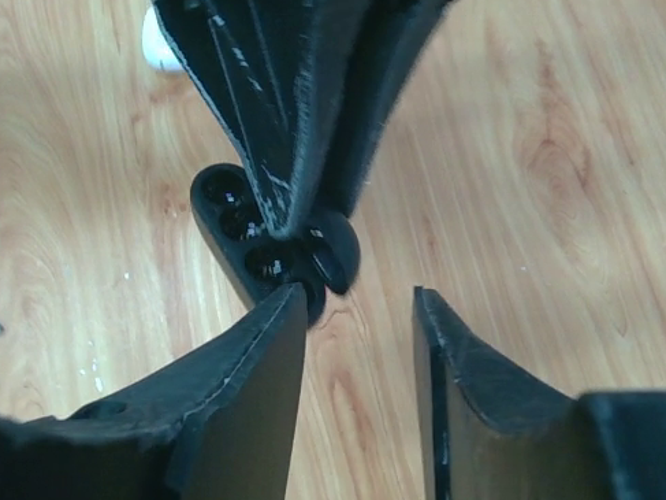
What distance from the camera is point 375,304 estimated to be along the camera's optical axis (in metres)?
0.395

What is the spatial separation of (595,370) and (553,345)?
0.032m

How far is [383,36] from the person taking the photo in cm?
14.9

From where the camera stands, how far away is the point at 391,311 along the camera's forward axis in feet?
1.291

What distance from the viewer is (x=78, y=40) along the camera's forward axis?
0.453 meters

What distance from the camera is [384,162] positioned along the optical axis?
1.389 feet

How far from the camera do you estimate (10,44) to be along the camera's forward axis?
453 millimetres

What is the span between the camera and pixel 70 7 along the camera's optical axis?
462 millimetres

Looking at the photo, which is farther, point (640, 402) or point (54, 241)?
point (54, 241)

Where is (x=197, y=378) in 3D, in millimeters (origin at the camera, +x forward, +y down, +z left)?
(89, 19, 20)

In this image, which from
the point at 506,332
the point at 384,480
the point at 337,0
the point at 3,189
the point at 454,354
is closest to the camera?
the point at 454,354

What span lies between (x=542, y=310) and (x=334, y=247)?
10.19 inches

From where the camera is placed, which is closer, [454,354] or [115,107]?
[454,354]

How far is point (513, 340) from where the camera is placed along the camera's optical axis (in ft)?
1.270

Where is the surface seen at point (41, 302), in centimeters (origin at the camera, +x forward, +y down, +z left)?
(39.9, 3.4, 18.9)

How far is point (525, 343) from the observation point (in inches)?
15.20

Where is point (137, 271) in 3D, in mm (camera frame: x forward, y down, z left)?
(404, 14, 129)

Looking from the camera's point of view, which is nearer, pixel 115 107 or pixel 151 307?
pixel 151 307

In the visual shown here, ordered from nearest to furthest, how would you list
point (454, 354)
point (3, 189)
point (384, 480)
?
point (454, 354)
point (384, 480)
point (3, 189)

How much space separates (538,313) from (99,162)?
0.324 meters

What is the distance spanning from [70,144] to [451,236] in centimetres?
27.8

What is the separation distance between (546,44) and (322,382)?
12.30 inches

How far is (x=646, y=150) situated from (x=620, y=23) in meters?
0.113
